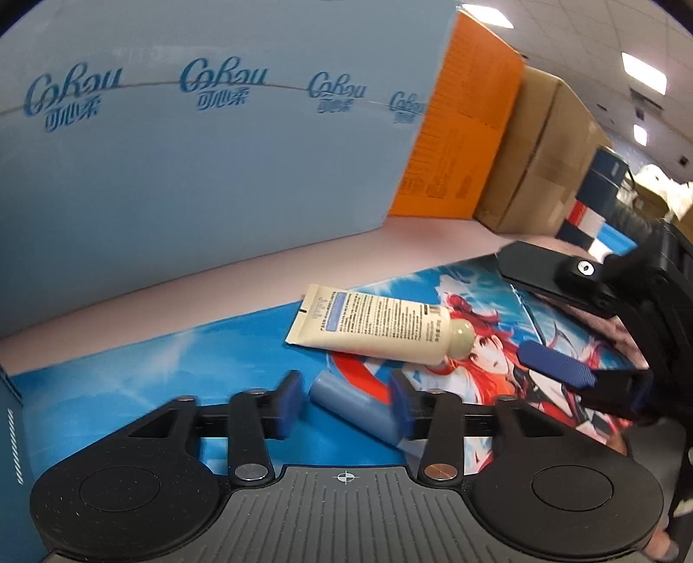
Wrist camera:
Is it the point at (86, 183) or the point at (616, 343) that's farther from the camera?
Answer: The point at (616, 343) is the farther one.
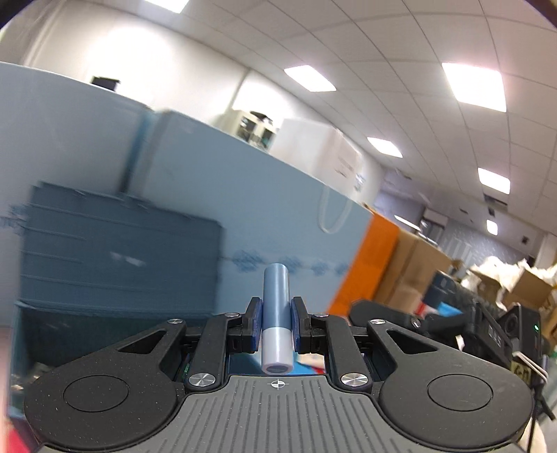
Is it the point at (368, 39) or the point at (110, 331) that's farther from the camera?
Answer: The point at (368, 39) is the farther one.
